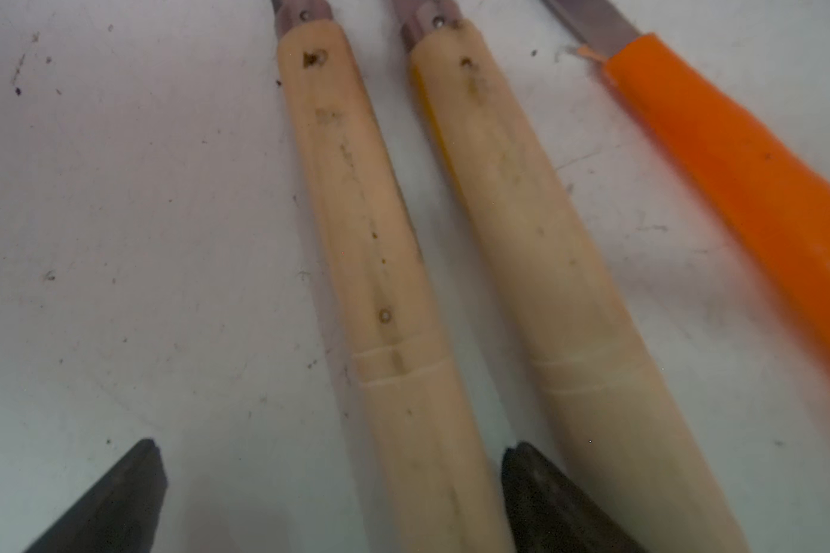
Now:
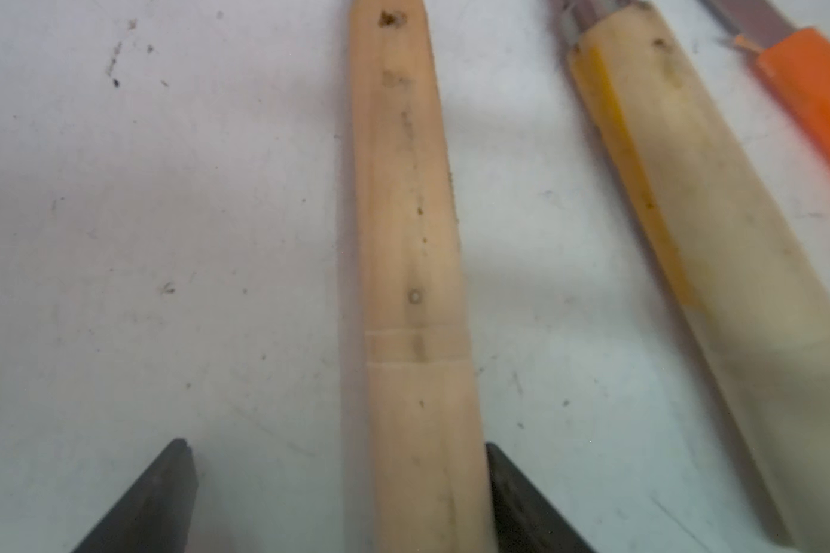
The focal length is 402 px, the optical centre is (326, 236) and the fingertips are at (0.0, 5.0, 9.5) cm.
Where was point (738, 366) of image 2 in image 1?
[543, 372]
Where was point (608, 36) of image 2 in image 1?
[424, 56]
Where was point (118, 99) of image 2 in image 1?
[19, 106]
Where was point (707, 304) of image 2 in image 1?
[516, 313]
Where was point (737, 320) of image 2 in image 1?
[529, 328]
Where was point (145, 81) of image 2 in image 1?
[42, 90]
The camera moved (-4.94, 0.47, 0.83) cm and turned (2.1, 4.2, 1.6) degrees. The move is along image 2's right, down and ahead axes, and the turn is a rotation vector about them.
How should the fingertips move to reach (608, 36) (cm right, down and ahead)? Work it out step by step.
Same point in image 1: (424, 56)
Lens distortion: small
Without the rotation = (424, 56) rotated by (-2.1, -4.2, -1.6) degrees = (387, 74)
Disparity in x = 387 - 608 = -221 px
Pixels from centre = 387 - 326 = 61 px
Depth = (focal length * move right - pixels from centre * move ahead) / disparity = (402 * (-4.94) - 61 * 0.83) / (-221) = (-1985.88 - 50.63) / (-221) = -2036.51 / (-221) = 9.2 cm
Right of the camera ≈ 6.5 cm
Down from the camera ≈ -4.3 cm
From the fingertips = (right, down, depth) - fingertips = (6.5, -4.3, 9.2) - (0.0, 5.0, 9.5) = (6.5, -9.3, -0.3) cm
Would the fingertips close on that exact spot? no
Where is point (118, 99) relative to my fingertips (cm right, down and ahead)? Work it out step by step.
Same point in image 1: (19, 106)
Lens distortion: small
Without the rotation = (19, 106) rotated by (-2.1, -4.2, -1.6) degrees = (-30, 124)
Disparity in x = -30 - 118 = -148 px
Pixels from centre = -30 - 326 = -356 px
Depth = (focal length * move right - pixels from centre * move ahead) / disparity = (402 * (-4.94) - (-356) * 0.83) / (-148) = (-1985.88 - (-295.48)) / (-148) = -1690.4 / (-148) = 11.4 cm
Right of the camera ≈ -5.9 cm
Down from the camera ≈ -3.7 cm
From the fingertips = (right, down, depth) - fingertips = (-5.9, -3.7, 11.4) - (0.0, 5.0, 9.5) = (-5.9, -8.7, 1.9) cm
Would the fingertips close on that exact spot? no
